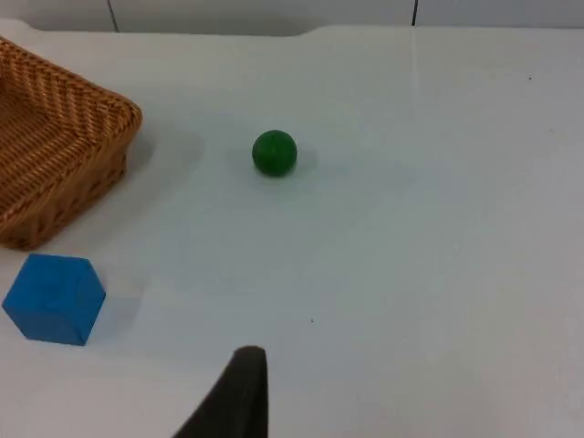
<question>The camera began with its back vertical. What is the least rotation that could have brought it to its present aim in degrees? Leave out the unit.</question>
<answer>48</answer>
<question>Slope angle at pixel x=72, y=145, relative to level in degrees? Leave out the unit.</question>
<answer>2</answer>
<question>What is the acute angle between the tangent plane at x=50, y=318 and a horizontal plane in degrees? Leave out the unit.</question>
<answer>88</answer>
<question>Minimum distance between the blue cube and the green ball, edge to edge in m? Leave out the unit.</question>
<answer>0.184</answer>
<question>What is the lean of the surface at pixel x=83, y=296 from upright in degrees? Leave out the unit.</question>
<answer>0</answer>
